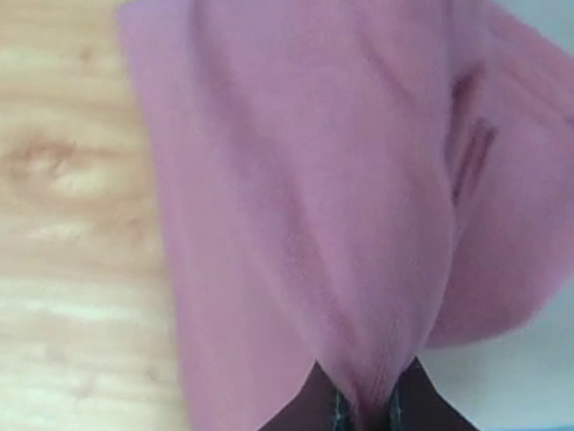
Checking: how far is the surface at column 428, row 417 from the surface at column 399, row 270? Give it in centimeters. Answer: My estimate is 3.2 cm.
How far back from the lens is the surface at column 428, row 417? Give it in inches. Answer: I'd say 3.7 in.
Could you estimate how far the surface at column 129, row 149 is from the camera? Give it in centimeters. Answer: That's 38.0 cm.
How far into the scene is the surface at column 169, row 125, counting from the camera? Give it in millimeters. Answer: 333 mm or so.
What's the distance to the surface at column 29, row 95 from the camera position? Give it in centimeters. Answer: The depth is 38.3 cm.
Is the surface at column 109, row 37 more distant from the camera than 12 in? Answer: yes
